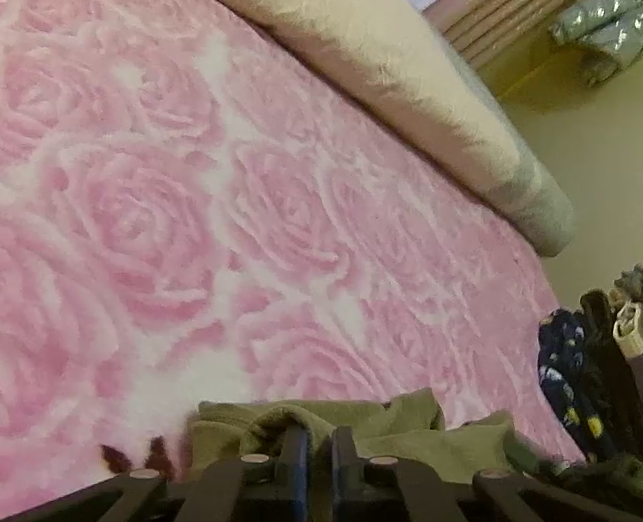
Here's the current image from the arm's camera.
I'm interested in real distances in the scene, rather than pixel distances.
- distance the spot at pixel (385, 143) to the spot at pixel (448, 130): 130 mm
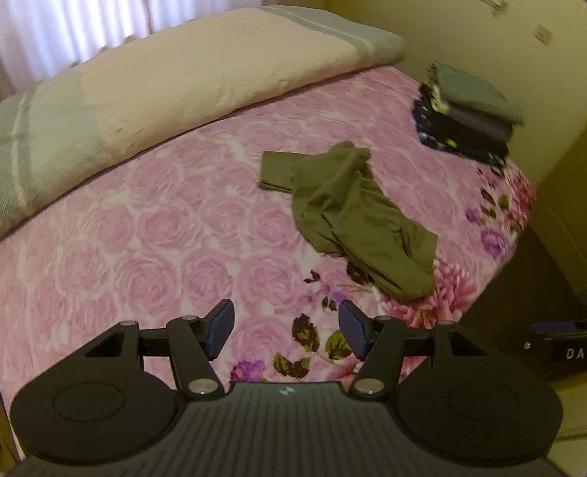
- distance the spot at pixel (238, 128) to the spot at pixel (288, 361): 559 mm
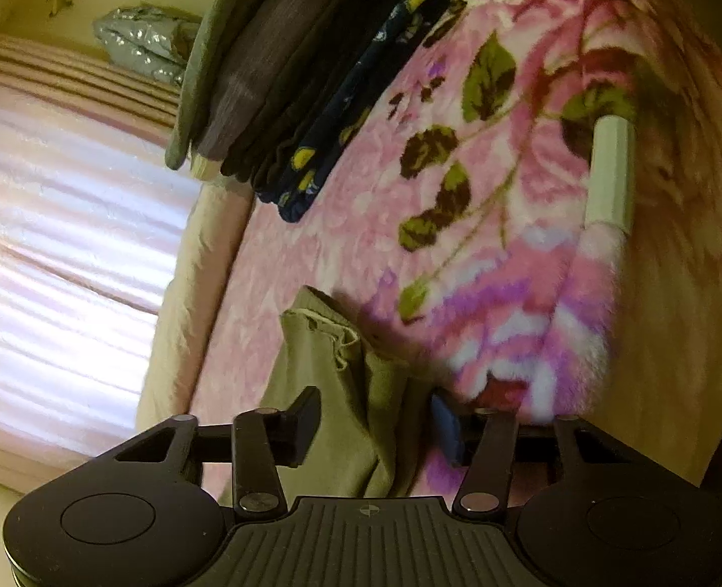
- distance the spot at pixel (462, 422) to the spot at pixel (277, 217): 490 mm
